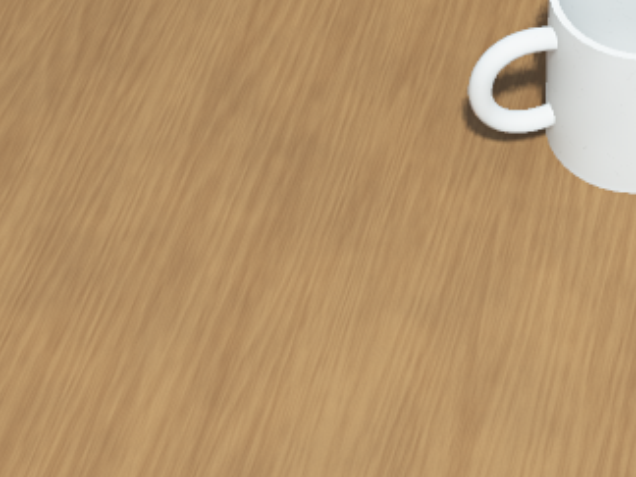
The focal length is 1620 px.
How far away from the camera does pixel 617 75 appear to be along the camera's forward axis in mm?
641

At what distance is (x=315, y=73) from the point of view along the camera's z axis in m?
0.756

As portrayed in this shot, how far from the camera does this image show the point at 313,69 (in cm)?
75.8

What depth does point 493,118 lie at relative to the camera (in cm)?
68.7

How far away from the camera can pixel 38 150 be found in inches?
29.29

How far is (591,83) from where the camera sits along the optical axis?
0.653 m

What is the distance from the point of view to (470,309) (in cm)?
67.1

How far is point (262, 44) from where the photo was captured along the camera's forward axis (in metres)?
0.770
